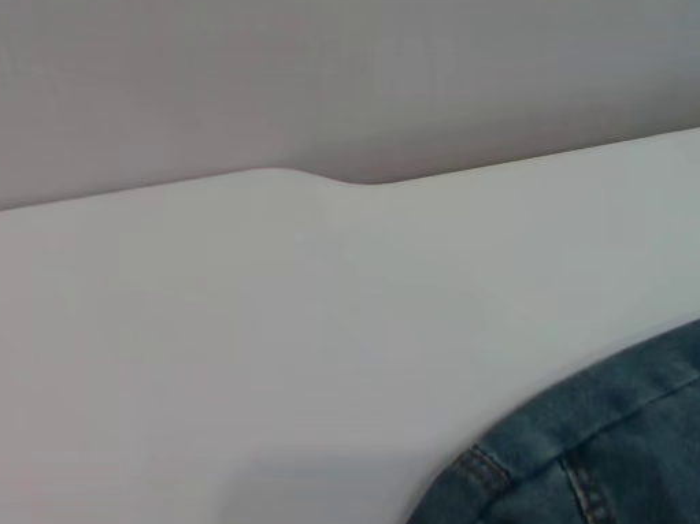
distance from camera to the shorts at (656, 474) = 11.7 in
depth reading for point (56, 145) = 14.6 in
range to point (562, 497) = 11.4 in
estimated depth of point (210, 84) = 14.3 in
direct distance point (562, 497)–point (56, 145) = 10.0 in
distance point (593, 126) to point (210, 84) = 8.3 in
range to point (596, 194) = 16.1 in
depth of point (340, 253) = 15.0 in
